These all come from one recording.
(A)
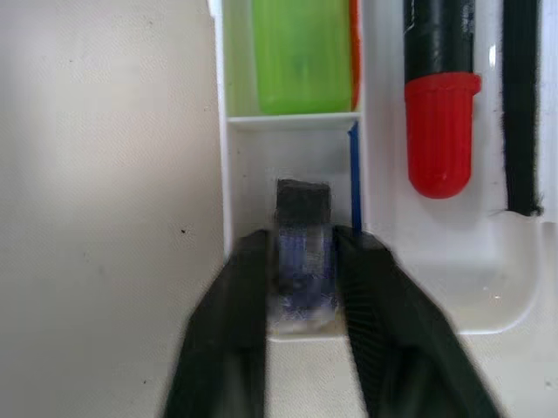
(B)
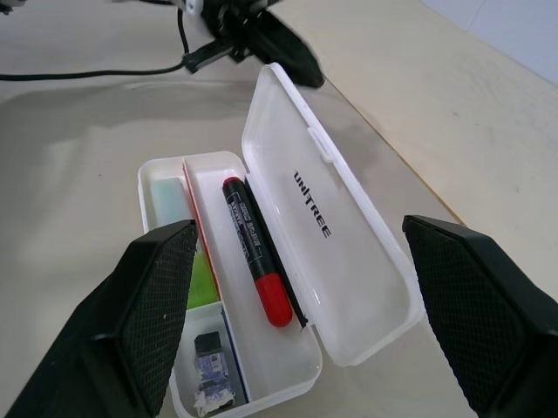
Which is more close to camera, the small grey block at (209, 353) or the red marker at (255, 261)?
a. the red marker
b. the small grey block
b

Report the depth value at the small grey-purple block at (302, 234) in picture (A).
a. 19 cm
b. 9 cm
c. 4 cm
b

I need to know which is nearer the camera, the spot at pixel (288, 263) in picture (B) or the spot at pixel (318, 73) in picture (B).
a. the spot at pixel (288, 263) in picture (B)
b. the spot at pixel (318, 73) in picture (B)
a

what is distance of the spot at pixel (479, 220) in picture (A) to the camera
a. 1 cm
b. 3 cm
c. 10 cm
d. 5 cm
c

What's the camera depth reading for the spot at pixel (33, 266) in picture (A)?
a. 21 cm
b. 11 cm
b

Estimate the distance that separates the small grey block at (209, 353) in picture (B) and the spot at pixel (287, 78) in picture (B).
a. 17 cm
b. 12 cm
a

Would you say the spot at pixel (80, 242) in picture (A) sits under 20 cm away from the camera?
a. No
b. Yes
b

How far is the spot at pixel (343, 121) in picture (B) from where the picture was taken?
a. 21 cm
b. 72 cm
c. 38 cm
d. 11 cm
c

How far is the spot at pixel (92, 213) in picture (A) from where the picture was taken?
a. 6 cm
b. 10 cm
b

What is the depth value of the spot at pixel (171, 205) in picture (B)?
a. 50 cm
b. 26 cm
b

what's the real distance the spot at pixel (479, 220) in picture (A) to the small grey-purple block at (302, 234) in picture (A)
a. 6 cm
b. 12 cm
a

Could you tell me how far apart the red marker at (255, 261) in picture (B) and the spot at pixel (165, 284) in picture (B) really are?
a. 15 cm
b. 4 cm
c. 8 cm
a

